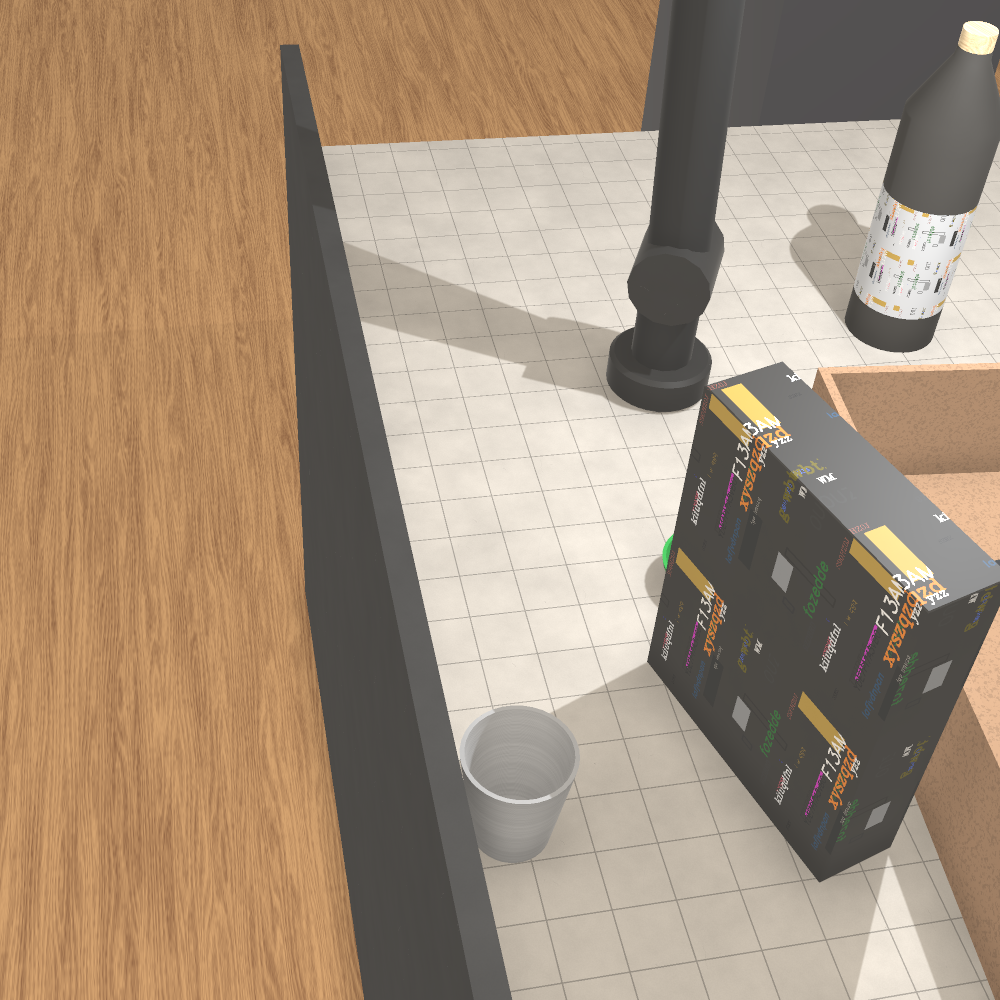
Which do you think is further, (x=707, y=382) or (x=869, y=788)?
(x=707, y=382)

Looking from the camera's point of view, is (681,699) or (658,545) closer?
(681,699)

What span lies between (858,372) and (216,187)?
202.7 cm

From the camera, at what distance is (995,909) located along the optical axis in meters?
0.89

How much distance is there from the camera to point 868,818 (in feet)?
2.99

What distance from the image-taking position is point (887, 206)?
130.0cm

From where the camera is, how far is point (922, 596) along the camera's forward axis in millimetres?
766

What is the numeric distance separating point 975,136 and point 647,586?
1.609 feet

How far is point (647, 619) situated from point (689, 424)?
0.24 meters

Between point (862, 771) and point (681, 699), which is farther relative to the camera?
point (681, 699)

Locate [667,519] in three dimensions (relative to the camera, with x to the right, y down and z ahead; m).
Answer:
(0.141, 0.016, 1.189)

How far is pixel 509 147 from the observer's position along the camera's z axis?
63.78 inches

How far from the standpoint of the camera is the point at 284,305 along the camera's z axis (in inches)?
103.28

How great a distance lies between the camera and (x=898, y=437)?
1211 millimetres

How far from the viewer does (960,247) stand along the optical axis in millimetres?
1314

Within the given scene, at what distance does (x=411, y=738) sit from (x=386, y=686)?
0.432ft

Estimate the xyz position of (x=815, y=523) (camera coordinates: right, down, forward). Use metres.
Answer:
(0.184, 0.014, 0.826)
